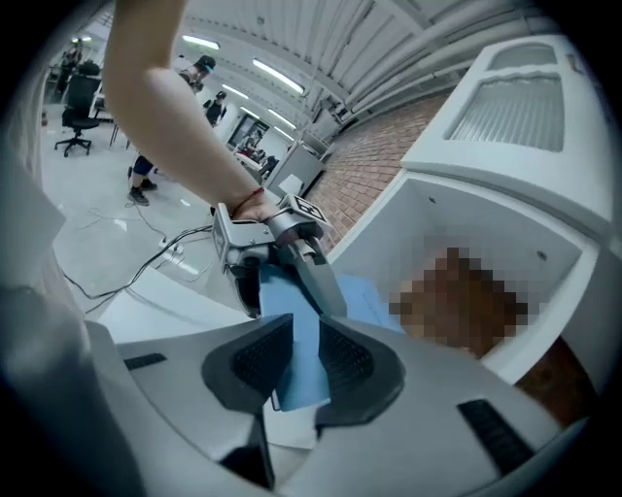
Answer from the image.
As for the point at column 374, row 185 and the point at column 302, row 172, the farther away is the point at column 302, row 172.
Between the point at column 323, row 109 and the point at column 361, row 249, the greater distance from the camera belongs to the point at column 323, row 109.
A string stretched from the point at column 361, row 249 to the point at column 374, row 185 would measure 75.0 cm.
